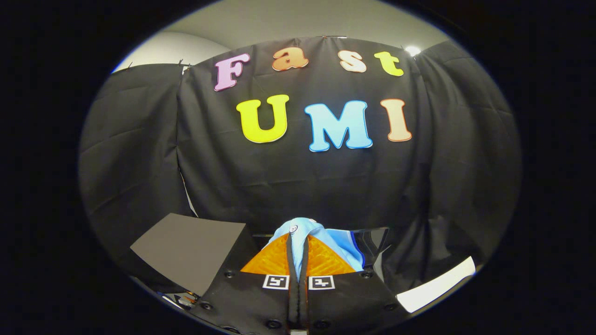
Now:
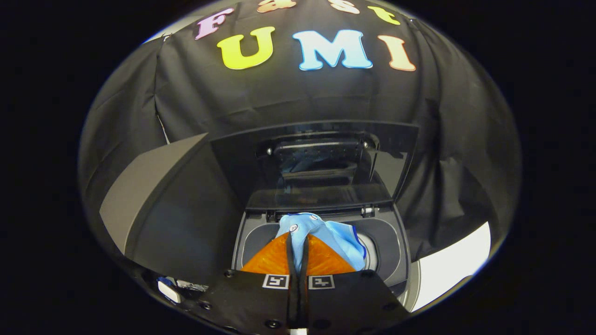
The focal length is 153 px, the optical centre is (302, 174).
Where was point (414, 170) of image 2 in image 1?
[407, 227]
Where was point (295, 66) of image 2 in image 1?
[306, 145]
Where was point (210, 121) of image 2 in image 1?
[229, 187]
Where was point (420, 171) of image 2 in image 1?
[412, 228]
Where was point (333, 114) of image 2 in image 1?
[336, 191]
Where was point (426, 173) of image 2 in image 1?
[417, 230]
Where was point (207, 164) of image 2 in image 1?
[247, 246]
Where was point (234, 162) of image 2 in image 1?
hidden
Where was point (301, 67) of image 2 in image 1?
[311, 148]
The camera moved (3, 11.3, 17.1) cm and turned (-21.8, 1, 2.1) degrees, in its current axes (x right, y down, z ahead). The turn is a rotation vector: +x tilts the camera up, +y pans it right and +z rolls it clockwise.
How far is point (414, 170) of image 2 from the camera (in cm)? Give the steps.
Match in image 1: (407, 227)
Lens distortion: too large to triangulate
Estimated depth ~ 89.0 cm
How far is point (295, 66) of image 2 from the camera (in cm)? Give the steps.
Match in image 1: (306, 145)
Lens distortion: too large to triangulate
Estimated depth ~ 54.3 cm
